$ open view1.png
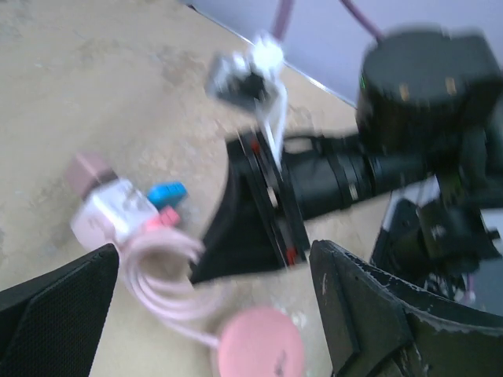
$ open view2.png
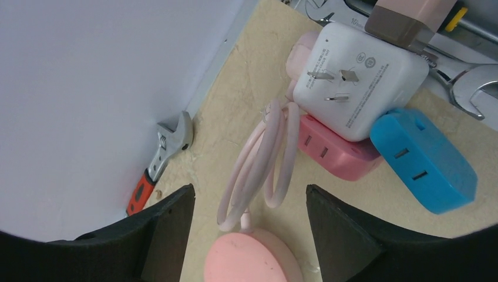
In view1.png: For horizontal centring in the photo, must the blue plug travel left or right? right
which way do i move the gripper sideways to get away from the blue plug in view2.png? left
